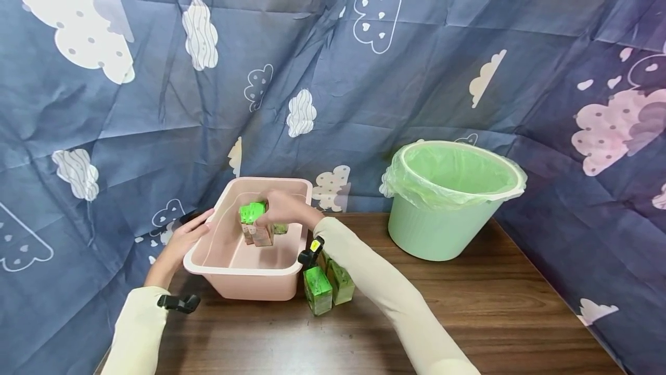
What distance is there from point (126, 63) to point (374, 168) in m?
0.61

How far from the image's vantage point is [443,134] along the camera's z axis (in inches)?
27.05

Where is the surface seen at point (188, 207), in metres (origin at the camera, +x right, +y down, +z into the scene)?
(-0.381, 0.063, 0.701)

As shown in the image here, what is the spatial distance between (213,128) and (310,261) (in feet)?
1.28

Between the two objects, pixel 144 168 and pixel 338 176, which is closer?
pixel 144 168

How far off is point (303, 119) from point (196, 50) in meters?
0.26

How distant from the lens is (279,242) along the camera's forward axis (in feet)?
2.34

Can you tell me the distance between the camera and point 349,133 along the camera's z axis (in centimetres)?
63.9

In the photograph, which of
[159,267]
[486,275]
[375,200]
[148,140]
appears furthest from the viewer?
[375,200]

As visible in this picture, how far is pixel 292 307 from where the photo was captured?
1.842 ft

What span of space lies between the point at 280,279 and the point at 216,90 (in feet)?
1.52

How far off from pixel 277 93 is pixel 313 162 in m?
0.22

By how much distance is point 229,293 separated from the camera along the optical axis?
56.9cm

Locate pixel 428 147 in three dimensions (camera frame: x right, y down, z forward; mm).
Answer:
(292, -122, 686)

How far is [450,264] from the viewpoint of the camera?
67.4cm

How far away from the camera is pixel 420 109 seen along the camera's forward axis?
612mm

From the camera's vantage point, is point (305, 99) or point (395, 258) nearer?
point (305, 99)

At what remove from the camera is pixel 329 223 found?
1.456ft

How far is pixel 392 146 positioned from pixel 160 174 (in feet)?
1.96

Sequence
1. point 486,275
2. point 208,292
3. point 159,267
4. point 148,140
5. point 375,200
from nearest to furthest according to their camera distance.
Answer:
point 159,267
point 148,140
point 208,292
point 486,275
point 375,200

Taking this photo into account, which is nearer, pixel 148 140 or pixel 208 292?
pixel 148 140

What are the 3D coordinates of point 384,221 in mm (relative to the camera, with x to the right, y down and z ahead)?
(197, 122, 795)

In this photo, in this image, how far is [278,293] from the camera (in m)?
0.56
